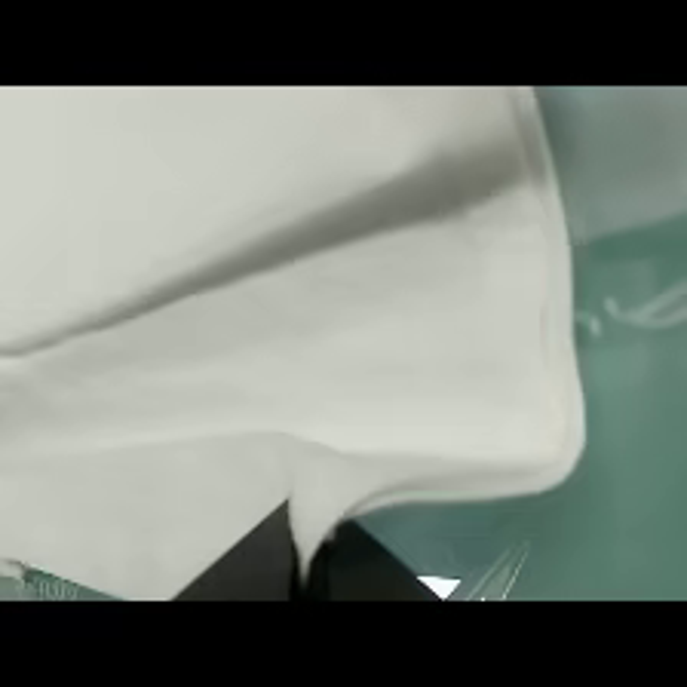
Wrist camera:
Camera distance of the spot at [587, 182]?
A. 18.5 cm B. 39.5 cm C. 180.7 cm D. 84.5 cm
A
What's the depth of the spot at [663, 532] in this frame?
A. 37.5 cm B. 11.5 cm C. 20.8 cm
C
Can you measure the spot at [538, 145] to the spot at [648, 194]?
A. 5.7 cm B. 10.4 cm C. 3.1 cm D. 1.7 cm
C
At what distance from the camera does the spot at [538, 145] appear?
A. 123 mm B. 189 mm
B
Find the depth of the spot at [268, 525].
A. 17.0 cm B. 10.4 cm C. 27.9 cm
A
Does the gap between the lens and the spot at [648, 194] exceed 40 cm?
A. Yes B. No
B
